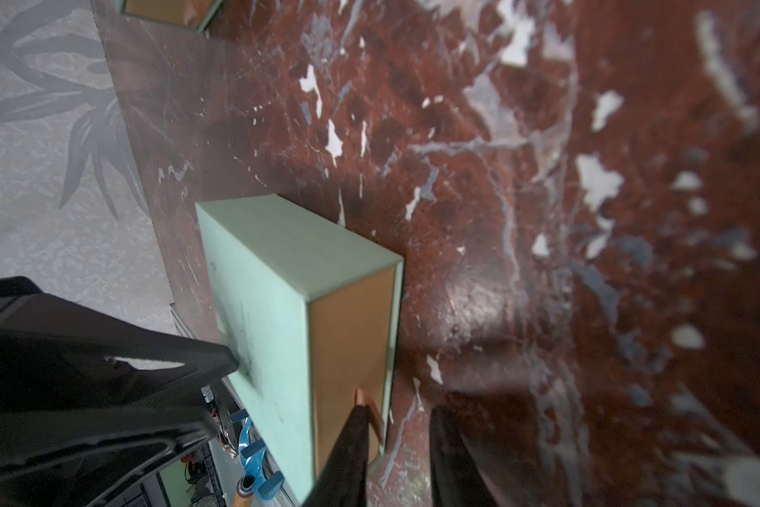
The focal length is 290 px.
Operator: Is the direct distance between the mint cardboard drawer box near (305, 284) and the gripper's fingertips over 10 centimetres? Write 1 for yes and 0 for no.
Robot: 0
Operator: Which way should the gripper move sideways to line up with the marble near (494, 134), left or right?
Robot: Right.
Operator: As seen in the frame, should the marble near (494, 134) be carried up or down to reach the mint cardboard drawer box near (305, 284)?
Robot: Down.
